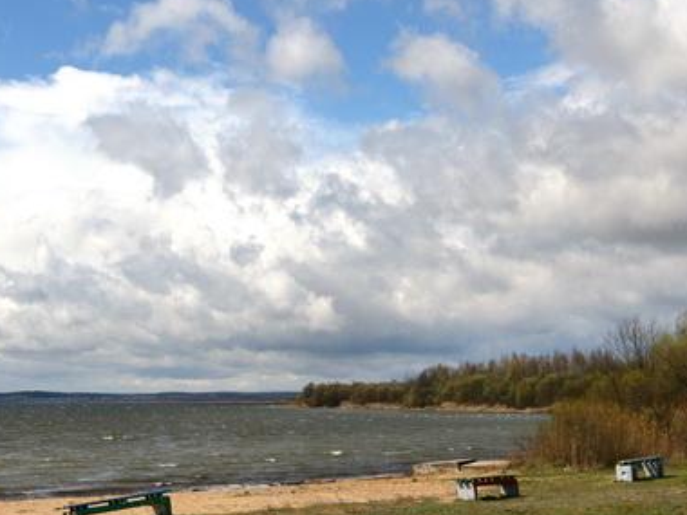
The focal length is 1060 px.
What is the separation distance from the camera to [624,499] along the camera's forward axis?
22.8 meters

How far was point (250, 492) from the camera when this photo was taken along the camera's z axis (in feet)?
119

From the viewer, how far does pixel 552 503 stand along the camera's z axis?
2324 centimetres

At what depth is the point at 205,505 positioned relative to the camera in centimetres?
3001

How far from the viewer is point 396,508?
23253mm

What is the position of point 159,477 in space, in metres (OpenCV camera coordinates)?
(-7.82, 9.40, 44.67)

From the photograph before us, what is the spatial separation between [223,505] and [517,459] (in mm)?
13314

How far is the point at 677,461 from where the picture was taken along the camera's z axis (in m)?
35.9

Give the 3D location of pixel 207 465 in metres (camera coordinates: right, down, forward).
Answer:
(-6.89, 10.44, 52.95)

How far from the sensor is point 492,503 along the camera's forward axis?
2403 cm

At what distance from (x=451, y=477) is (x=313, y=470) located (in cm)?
1143

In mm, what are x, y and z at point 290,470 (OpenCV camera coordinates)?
(-2542, 9894, 49436)

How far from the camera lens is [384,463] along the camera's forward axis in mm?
53931

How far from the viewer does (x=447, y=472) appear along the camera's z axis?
4268cm
